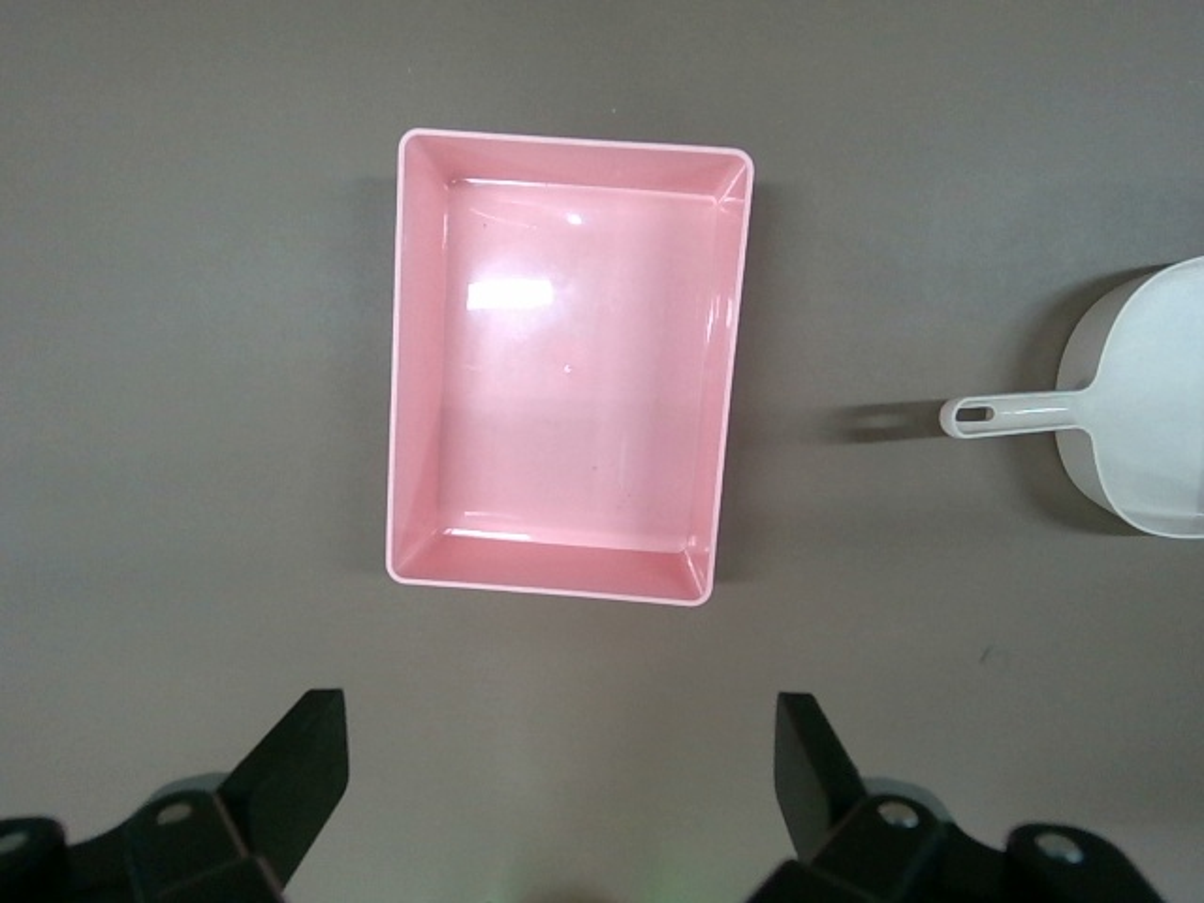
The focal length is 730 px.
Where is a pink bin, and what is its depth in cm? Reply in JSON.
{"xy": [565, 367], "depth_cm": 60.9}
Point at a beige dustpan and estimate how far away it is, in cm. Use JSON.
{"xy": [1139, 405], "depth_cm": 60.8}
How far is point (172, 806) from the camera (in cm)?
10.4
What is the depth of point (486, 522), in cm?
62.9
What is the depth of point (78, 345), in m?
0.610
